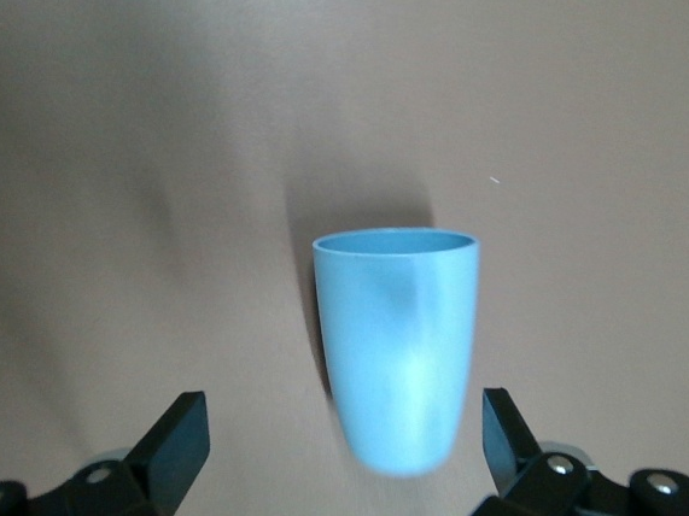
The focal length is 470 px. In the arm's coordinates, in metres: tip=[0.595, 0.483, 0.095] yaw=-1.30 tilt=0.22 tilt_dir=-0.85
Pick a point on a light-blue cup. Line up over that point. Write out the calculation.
Light-blue cup: pixel (396, 287)
Going straight down, the gripper lands at: (323, 339)
Gap right in the picture ~ 0.032 m
Gap up in the picture ~ 0.030 m
Picture right, in the arm's axes = (cos(yaw), sin(yaw)) = (cos(-1.30), sin(-1.30)) = (0.267, -0.964)
Picture up, in the arm's axes = (-sin(yaw), cos(yaw)) = (0.964, 0.267)
Move = gap right * picture right + gap up * picture up = 0.032 * (0.267, -0.964) + 0.030 * (0.964, 0.267) = (0.037, -0.023) m
New position = tip + move = (0.595, 0.483) + (0.037, -0.023) = (0.632, 0.460) m
Length of the move = sqrt(0.037**2 + (-0.023)**2) = 0.044 m
Lined up before moving (within 0.02 m)? 0.044 >= 0.02, so no
